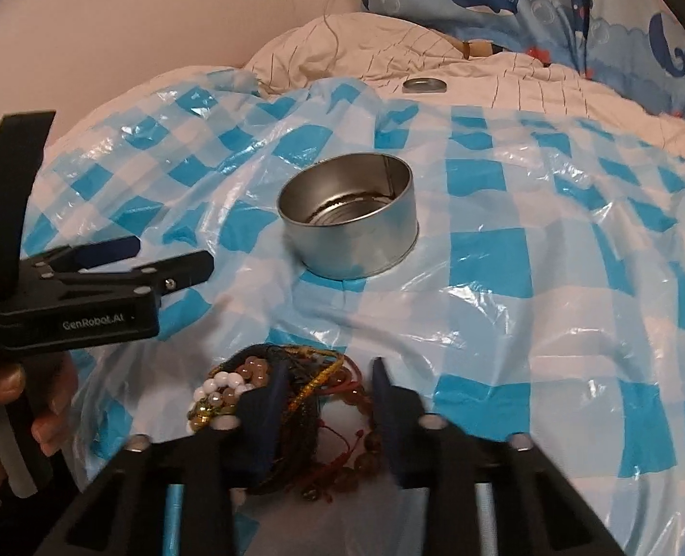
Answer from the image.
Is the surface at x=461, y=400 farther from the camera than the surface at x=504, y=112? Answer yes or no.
No

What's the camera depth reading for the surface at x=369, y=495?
98 mm

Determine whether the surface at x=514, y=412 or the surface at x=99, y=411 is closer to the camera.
The surface at x=514, y=412

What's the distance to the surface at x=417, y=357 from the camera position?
151 mm

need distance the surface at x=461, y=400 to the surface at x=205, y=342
156 mm

